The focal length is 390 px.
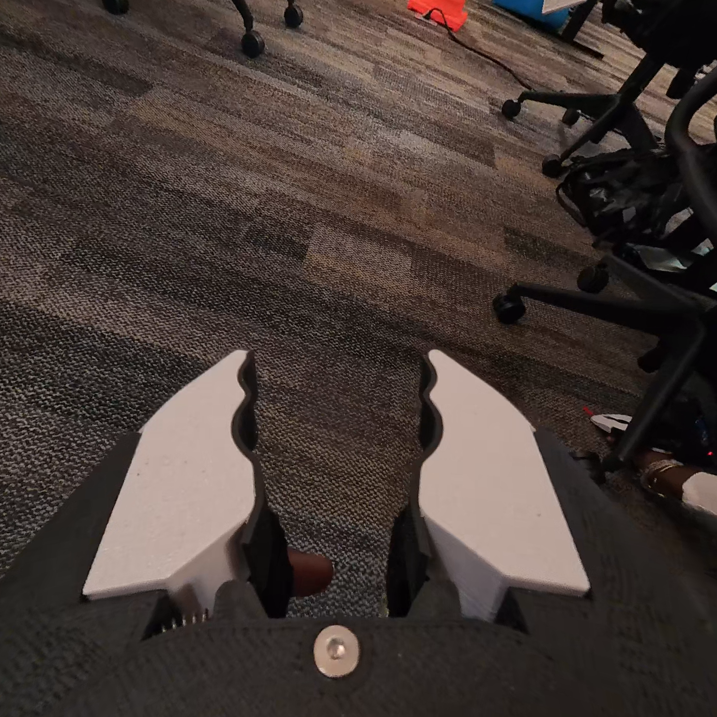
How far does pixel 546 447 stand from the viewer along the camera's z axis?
0.286 feet

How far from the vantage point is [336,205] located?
966 mm

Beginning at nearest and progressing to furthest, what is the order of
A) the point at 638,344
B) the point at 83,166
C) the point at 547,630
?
1. the point at 547,630
2. the point at 83,166
3. the point at 638,344

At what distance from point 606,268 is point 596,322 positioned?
15.3 cm

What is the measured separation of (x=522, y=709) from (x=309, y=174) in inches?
43.12

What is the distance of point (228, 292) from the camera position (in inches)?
27.99

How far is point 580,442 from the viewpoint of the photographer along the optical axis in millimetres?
771

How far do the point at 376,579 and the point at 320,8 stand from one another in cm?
216.2

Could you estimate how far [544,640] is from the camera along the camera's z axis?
52mm

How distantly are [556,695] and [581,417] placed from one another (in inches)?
34.79

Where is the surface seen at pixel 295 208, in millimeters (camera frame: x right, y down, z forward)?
(-148, -339, 908)

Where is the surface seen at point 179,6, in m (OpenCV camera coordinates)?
(-0.595, -1.155, 1.334)

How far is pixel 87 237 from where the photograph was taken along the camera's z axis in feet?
2.24

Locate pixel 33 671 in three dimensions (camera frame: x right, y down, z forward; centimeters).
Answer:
(-4.3, 4.1, 4.6)

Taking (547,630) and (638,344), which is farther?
(638,344)

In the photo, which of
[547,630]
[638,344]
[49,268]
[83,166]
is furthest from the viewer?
[638,344]

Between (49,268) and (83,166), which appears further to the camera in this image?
(83,166)

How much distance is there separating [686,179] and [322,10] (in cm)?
172.5

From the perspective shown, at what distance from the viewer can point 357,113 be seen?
1286mm

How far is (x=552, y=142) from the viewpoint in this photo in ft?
5.50

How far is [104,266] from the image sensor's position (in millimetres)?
659

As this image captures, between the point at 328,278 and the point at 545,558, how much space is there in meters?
0.78

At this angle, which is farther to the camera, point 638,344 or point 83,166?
point 638,344
